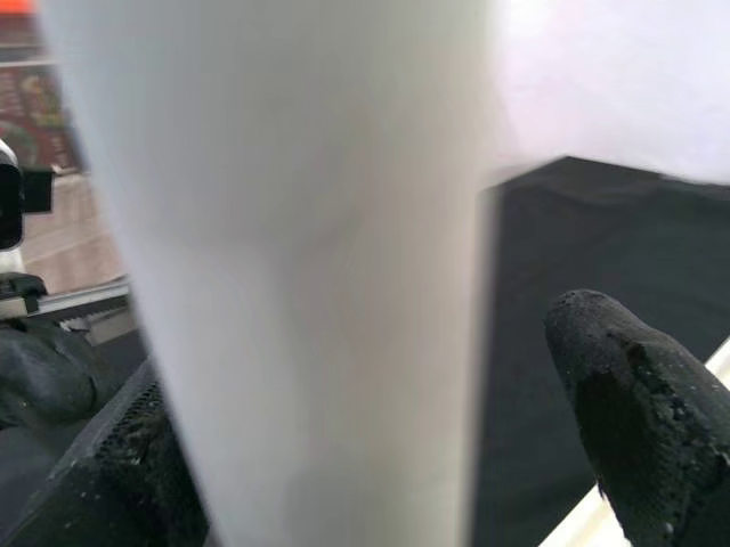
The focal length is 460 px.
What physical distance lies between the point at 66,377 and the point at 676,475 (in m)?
0.15

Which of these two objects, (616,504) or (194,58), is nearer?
(194,58)

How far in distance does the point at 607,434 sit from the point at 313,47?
7.0 cm

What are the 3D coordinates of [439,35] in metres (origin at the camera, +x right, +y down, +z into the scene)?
(0.008, -0.026, 0.050)

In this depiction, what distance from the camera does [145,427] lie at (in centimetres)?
6.5

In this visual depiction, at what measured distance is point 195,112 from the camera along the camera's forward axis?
4.9cm

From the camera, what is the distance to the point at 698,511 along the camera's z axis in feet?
0.19

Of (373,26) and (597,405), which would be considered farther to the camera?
(597,405)

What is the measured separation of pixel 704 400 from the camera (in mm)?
62

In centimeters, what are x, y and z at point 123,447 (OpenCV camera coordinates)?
(-3.3, 2.4, 6.3)

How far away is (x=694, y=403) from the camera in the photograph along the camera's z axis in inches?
2.43

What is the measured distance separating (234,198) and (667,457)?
6.6 centimetres

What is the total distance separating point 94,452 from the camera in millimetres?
61

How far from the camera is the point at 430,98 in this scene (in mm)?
52

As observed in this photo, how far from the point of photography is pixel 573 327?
85 mm

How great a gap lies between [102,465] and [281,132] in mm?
49

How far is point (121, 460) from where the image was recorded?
0.06 meters

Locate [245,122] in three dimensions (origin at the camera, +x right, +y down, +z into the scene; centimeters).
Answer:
(-1.3, -1.6, 4.9)

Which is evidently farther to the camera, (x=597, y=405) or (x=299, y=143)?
(x=597, y=405)
